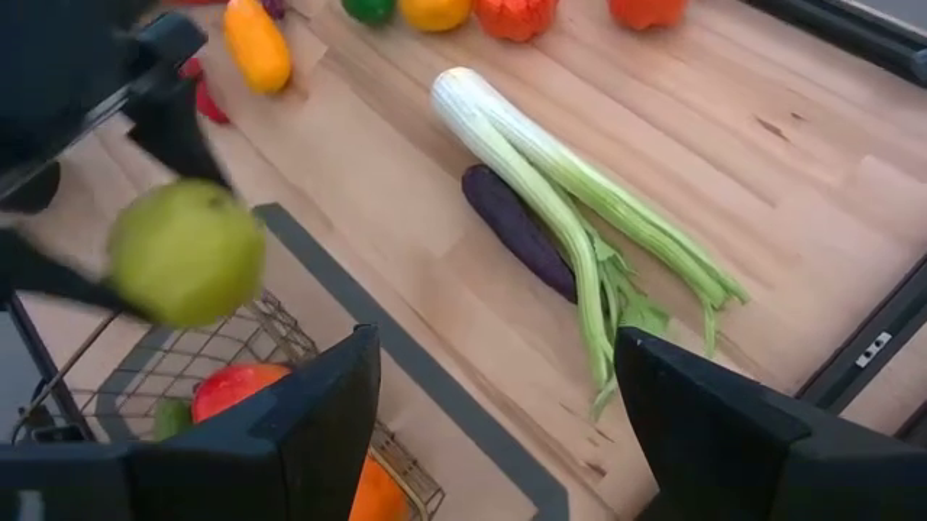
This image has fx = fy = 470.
Prompt: lateral offset of the eggplant from the gripper fingers in mm?
Response: Approximately 39 millimetres right.

Prompt: Would the eggplant remain out ahead of the end effector after it moves 500 millimetres forward? (yes/no)
Response: No.

